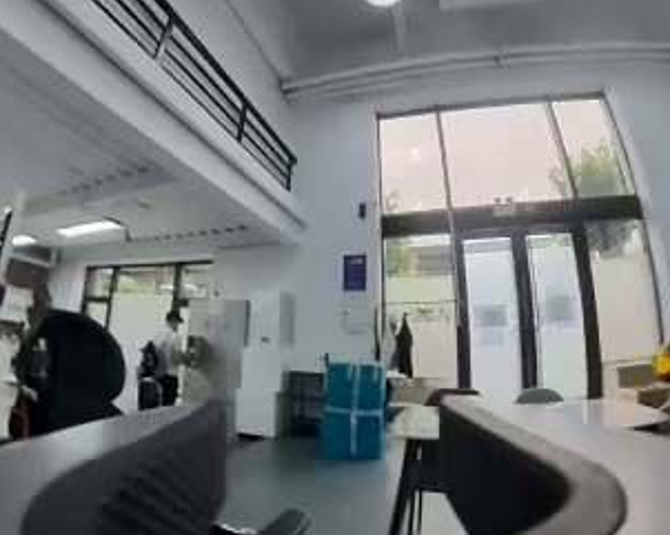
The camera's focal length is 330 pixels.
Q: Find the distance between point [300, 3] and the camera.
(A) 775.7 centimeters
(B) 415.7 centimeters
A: B
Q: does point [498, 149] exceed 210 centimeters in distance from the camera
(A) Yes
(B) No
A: A
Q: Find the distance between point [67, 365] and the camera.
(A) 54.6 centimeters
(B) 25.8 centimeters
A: A
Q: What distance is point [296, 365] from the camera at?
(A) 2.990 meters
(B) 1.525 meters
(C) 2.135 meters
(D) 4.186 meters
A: D
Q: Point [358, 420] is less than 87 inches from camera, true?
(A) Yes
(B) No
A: B
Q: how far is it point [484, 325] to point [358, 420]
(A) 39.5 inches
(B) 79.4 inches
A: B
